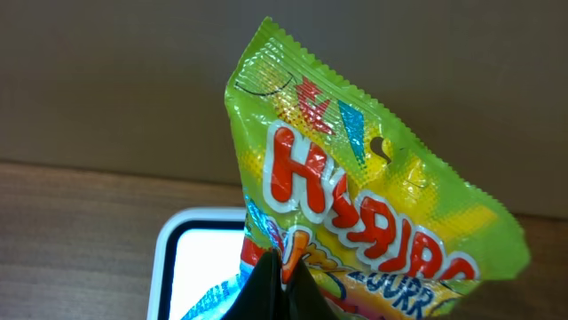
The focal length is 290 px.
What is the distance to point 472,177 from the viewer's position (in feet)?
0.792

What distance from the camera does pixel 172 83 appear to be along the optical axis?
0.626 ft

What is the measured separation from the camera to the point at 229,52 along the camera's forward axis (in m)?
0.167

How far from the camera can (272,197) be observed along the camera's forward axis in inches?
3.65

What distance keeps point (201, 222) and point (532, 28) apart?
0.668 ft

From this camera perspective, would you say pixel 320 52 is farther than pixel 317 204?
Yes

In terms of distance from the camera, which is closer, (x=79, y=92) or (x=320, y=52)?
(x=320, y=52)

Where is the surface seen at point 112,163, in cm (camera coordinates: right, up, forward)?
(-16.9, -0.4, 28.6)

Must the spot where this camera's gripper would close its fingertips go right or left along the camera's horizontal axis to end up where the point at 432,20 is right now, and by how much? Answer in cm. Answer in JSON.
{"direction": "right", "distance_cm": 7.4}

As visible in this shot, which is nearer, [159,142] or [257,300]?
[257,300]

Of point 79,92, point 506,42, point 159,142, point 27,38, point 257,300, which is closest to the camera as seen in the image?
point 257,300

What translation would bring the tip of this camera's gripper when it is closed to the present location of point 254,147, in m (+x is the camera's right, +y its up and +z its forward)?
(-0.009, 0.039, 0.001)

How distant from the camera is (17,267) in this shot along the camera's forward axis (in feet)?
0.810

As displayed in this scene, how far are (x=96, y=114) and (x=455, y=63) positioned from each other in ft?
0.827

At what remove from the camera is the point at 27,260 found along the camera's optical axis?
25.0cm

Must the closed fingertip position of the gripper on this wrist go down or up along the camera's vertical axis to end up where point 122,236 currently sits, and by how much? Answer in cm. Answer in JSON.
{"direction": "down", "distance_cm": 3.6}

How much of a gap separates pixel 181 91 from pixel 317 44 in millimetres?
98

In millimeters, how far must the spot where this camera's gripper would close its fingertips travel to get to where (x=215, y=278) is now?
93

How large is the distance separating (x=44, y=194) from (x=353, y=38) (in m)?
0.324

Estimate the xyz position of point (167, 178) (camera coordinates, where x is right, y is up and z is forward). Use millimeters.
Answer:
(-118, -20, 298)

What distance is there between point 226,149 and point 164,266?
0.349ft

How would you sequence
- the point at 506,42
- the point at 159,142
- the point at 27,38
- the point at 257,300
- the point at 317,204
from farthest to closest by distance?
the point at 159,142, the point at 27,38, the point at 506,42, the point at 317,204, the point at 257,300

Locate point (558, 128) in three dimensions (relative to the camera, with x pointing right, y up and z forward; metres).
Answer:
(0.181, 0.020, 0.186)

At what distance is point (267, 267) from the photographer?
0.077 m

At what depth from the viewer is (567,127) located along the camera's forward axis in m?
0.185

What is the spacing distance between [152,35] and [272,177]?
12.5 cm

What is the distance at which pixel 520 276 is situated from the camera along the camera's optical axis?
255 mm
